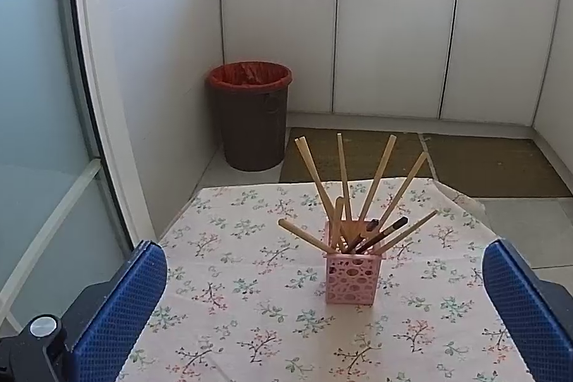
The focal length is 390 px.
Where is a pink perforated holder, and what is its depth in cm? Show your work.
Position in the image: (353, 276)
Endpoints: (326, 278), (377, 280)
Size in the image = sqrt((377 - 326)^2 + (280 - 278)^2) = 51 px
Real size ≈ 6.7 cm
Depth = focal length * real size / size in the image = 390 * 6.7 / 51 = 51.2 cm
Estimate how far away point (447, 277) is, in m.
0.55
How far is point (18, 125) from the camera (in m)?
0.31
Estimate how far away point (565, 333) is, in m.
0.07
